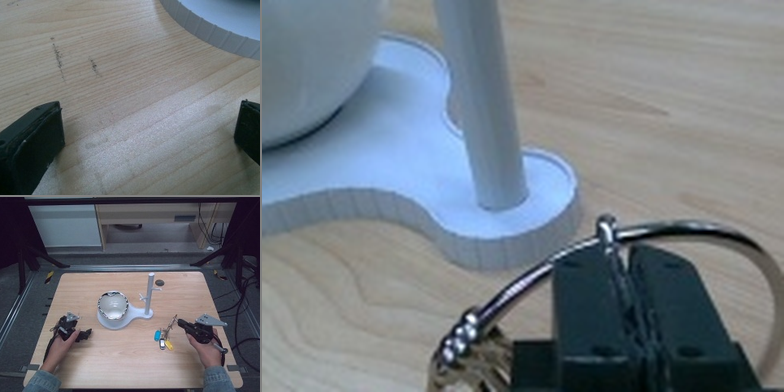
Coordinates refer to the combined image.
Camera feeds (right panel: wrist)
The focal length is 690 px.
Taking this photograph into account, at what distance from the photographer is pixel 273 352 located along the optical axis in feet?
0.785

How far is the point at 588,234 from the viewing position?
10.47 inches

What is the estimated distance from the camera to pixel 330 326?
245 mm

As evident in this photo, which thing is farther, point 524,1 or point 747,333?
point 524,1

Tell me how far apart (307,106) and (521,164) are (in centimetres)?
10.2

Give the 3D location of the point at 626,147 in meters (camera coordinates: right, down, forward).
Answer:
(0.046, -0.021, 0.308)

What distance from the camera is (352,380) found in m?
0.224

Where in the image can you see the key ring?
(728,240)

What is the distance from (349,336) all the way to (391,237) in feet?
0.173

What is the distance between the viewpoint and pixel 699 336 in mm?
81

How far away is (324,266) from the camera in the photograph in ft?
0.897

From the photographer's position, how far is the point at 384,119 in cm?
33.2

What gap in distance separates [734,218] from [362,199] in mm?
150

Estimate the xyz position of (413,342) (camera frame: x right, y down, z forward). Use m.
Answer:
(-0.037, 0.050, 0.233)

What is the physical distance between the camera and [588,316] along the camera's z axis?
0.288ft

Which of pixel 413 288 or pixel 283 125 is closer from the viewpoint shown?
pixel 413 288

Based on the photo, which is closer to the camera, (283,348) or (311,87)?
(283,348)

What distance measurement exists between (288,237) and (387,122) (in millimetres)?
72
